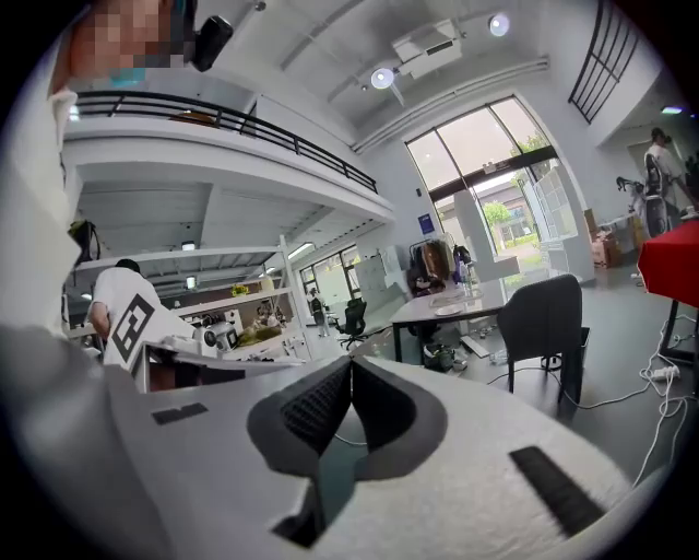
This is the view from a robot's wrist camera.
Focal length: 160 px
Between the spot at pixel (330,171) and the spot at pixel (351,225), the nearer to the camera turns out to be the spot at pixel (330,171).
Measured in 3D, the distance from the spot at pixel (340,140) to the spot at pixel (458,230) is 362 centimeters.
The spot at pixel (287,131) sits 200 centimeters from the camera.
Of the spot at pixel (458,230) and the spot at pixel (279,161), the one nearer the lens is the spot at pixel (279,161).
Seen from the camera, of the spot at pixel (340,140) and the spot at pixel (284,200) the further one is the spot at pixel (340,140).
